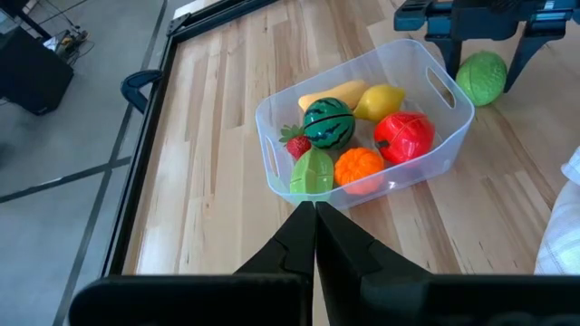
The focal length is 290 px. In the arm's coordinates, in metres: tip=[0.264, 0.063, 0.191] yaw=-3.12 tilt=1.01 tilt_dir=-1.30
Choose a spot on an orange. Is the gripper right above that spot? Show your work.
Orange: at (357, 167)
Going straight down, the gripper lands at: (388, 308)
Error right in the picture: about -0.003 m
Error up in the picture: about 0.127 m
Picture right, in the arm's axes = (cos(yaw), sin(yaw)) = (cos(-3.12), sin(-3.12)) = (-1.000, -0.022)
Picture up, in the arm's axes = (-sin(yaw), cos(yaw)) = (0.022, -1.000)
Move = error right * picture right + error up * picture up = -0.003 * (-1.000, -0.022) + 0.127 * (0.022, -1.000) = (0.006, -0.127) m
Target = tip + move = (0.264, 0.063) + (0.006, -0.127) = (0.270, -0.064) m
Length of the move = sqrt(0.006^2 + (-0.127)^2) = 0.127 m
Lined up (within 0.02 m)? 0.127 >= 0.02, so no
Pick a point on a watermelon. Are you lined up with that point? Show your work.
Watermelon: at (328, 122)
Going straight down, the gripper lands at: (388, 308)
Error right in the picture: about -0.025 m
Error up in the picture: about 0.184 m
Picture right, in the arm's axes = (cos(yaw), sin(yaw)) = (cos(-3.12), sin(-3.12)) = (-1.000, -0.022)
Picture up, in the arm's axes = (-sin(yaw), cos(yaw)) = (0.022, -1.000)
Move = error right * picture right + error up * picture up = -0.025 * (-1.000, -0.022) + 0.184 * (0.022, -1.000) = (0.029, -0.183) m
Target = tip + move = (0.264, 0.063) + (0.029, -0.183) = (0.293, -0.120) m
Length of the move = sqrt(0.029^2 + (-0.183)^2) = 0.185 m
Lined up (within 0.02 m)? 0.185 >= 0.02, so no
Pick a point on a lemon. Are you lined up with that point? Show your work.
Lemon: at (381, 102)
Going straight down, the gripper lands at: (388, 308)
Error right in the picture: about 0.036 m (as if seen from straight overhead; perspective puts the point's pixel left of the landing spot)
Error up in the picture: about 0.208 m
Picture right, in the arm's axes = (cos(yaw), sin(yaw)) = (cos(-3.12), sin(-3.12)) = (-1.000, -0.022)
Picture up, in the arm's axes = (-sin(yaw), cos(yaw)) = (0.022, -1.000)
Move = error right * picture right + error up * picture up = 0.036 * (-1.000, -0.022) + 0.208 * (0.022, -1.000) = (-0.031, -0.209) m
Target = tip + move = (0.264, 0.063) + (-0.031, -0.209) = (0.233, -0.146) m
Length of the move = sqrt((-0.031)^2 + (-0.209)^2) = 0.211 m
Lined up (within 0.02 m)? 0.211 >= 0.02, so no
